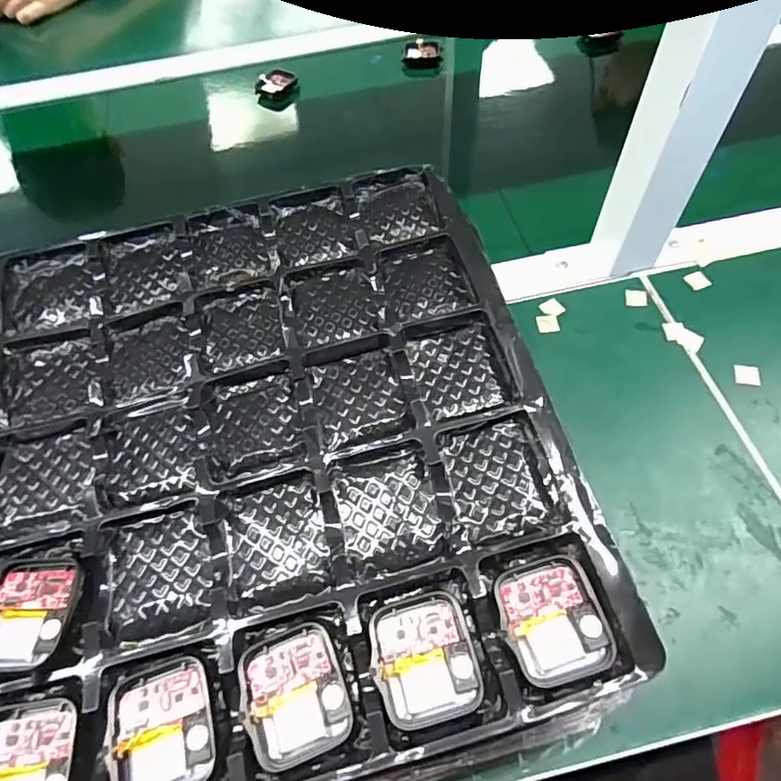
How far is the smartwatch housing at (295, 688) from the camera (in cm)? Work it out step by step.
Endpoints: (269, 640), (314, 758)
Real size ≈ 4.7 cm
Size in the image = √((314 − 269)² + (758 − 640)²) = 126 px
Focal length ≈ 530 px
Depth = focal length × real size ÷ size in the image = 530 × 4.7 ÷ 126 = 19.8 cm
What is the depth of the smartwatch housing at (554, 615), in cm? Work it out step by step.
Endpoints: (532, 564), (571, 682)
Real size ≈ 4.8 cm
Size in the image = √((571 − 532)² + (682 − 564)²) = 124 px
Depth = focal length × real size ÷ size in the image = 530 × 4.8 ÷ 124 = 20.5 cm
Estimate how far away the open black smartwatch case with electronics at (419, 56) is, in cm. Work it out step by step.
Endpoints: (401, 58), (442, 58)
Real size ≈ 4.9 cm
Size in the image = 442 − 401 = 41 px
Depth = focal length × real size ÷ size in the image = 530 × 4.9 ÷ 41 = 63.3 cm
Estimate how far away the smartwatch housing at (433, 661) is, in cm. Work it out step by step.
Endpoints: (404, 603), (442, 723)
Real size ≈ 4.8 cm
Size in the image = √((442 − 404)² + (723 − 603)²) = 126 px
Depth = focal length × real size ÷ size in the image = 530 × 4.8 ÷ 126 = 20.2 cm
